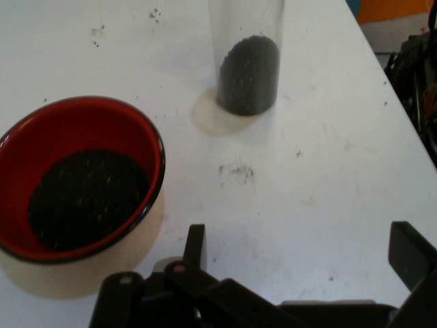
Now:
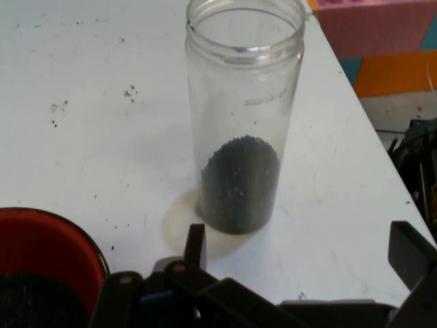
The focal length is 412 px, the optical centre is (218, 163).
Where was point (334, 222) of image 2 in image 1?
[324, 102]
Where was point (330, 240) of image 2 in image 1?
[321, 116]
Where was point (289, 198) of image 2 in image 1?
[289, 88]
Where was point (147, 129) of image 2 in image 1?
[172, 43]
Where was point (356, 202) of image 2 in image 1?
[342, 87]
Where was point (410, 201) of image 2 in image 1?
[385, 83]
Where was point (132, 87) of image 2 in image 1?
[156, 10]
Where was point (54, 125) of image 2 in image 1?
[96, 45]
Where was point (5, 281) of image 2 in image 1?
[81, 154]
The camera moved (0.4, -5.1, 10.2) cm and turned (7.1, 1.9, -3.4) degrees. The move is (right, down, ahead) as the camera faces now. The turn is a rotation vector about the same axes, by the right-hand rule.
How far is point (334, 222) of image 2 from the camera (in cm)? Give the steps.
Same point in image 1: (324, 102)
Lens distortion: small
With the camera's turn undone = (324, 102) rotated by (-7.1, -1.9, 3.4) degrees = (310, 160)
Shift in y = 160 - 222 = -62 px
Pixels from centre = 160 - 163 = -3 px
Depth = (focal length · move down - pixels from centre · move ahead) / shift = (412 · (-5.1) - (-3) · 10.2) / (-62) = (-2101.2 - (-30.6)) / (-62) = -2070.6 / (-62) = 33.4 cm
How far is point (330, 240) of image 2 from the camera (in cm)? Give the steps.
Same point in image 1: (321, 116)
Lens distortion: small
With the camera's turn undone = (321, 116) rotated by (-7.1, -1.9, 3.4) degrees = (307, 173)
Shift in y = 173 - 240 = -67 px
Pixels from centre = 173 - 163 = 10 px
Depth = (focal length · move down - pixels from centre · move ahead) / shift = (412 · (-5.1) - 10 · 10.2) / (-67) = (-2101.2 - 102) / (-67) = -2203.2 / (-67) = 32.9 cm
